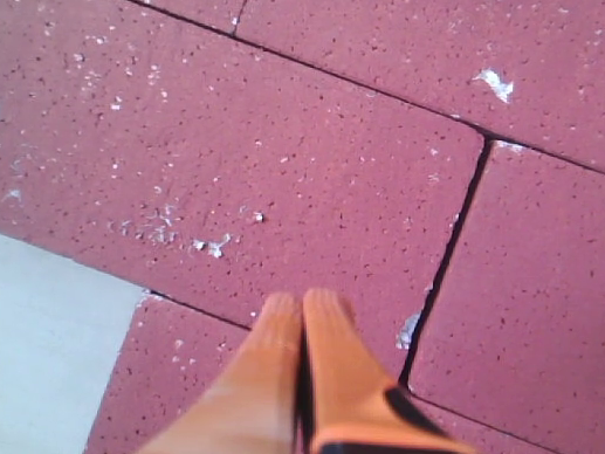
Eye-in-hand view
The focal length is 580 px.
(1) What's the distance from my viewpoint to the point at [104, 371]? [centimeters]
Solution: 32.1 cm, roughly.
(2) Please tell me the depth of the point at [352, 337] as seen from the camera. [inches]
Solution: Approximately 3.8 in.
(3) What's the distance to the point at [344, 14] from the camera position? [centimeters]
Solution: The depth is 25.4 cm.
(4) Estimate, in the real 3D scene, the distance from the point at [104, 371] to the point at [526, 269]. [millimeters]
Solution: Straight line: 223 mm.
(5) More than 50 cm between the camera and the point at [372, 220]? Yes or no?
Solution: No.
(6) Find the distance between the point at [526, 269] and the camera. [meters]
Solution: 0.254 m from the camera.
